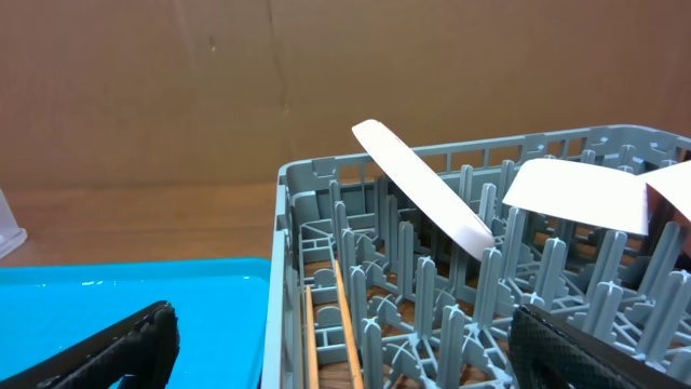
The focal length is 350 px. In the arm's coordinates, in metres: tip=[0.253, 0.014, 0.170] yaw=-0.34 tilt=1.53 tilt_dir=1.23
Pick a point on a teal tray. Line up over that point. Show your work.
Teal tray: at (63, 302)
Where the gripper would land: below the image
Error right in the image ≈ -0.321 m
Error up in the image ≈ 0.216 m
Image right, in the arm's axes = (cos(yaw), sin(yaw)) = (cos(-0.34), sin(-0.34)) = (0.943, -0.333)
Image up, in the arm's axes = (-sin(yaw), cos(yaw)) = (0.333, 0.943)
Move = error right × image right + error up × image up = -0.321 × (0.943, -0.333) + 0.216 × (0.333, 0.943) = (-0.231, 0.311) m
Goal = tip + move = (0.253, 0.014) + (-0.231, 0.311) = (0.022, 0.325) m
Distance to move = √((-0.231)² + 0.311²) = 0.387 m
Lined up already (within 0.02 m)? 0.387 ≥ 0.02, so no
